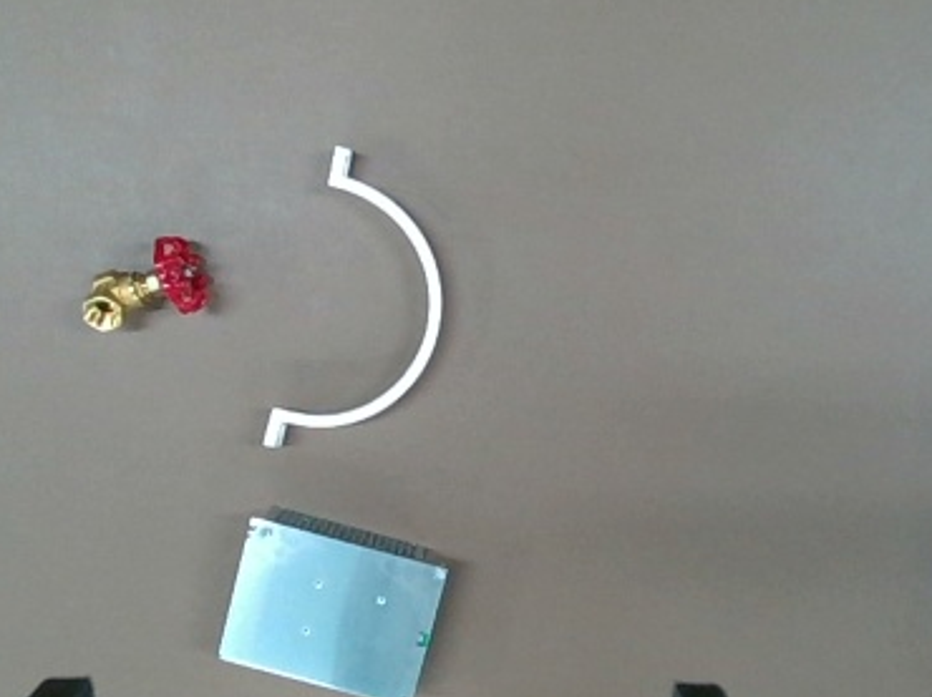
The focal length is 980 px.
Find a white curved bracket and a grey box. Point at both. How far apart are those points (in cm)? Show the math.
White curved bracket: at (280, 418), depth ≈ 62.9 cm
Grey box: at (331, 607), depth ≈ 62.9 cm
Gap in the image plane ≈ 12.6 cm
Depth gap = 62.9 - 62.9 = 0.0 cm
Distance = √(gap in the image plane² + depth gap²) = √(12.6² + 0.0²) = 12.6 cm
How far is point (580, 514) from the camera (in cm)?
65.5
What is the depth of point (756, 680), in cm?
66.3
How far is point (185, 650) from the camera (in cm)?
67.0
